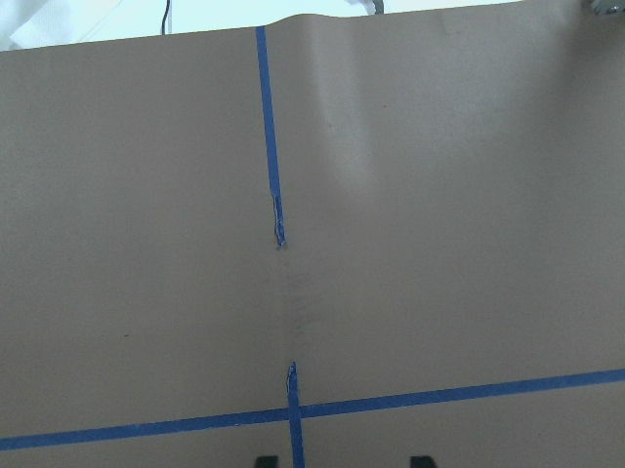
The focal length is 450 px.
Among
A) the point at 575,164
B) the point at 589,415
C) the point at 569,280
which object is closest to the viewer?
the point at 589,415

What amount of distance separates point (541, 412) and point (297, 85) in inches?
15.20

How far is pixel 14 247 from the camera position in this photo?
1.414 ft

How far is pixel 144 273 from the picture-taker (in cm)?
42.3

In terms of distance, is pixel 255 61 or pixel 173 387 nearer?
pixel 173 387

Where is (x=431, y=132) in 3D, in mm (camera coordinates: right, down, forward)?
(120, -107, 462)

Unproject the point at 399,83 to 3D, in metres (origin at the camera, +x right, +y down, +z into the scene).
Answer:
(0.091, -0.162, 0.478)

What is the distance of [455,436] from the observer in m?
0.381

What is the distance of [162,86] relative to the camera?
47.9cm

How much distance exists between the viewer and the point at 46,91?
47.9 centimetres

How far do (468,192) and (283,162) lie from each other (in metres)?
0.184

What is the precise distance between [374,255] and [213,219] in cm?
15.8

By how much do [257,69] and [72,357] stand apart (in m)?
0.334

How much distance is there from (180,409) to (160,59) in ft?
1.172

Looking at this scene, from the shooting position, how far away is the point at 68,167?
1.490 feet

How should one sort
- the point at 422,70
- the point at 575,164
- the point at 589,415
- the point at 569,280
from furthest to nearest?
the point at 422,70
the point at 575,164
the point at 569,280
the point at 589,415

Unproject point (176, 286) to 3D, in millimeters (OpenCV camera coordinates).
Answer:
(-126, 46, 419)

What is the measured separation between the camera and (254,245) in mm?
430

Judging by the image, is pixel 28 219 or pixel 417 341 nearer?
pixel 417 341

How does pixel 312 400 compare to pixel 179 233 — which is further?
pixel 179 233

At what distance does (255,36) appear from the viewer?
0.496 m

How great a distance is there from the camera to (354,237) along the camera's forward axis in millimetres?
431

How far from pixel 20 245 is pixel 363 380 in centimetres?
34.6
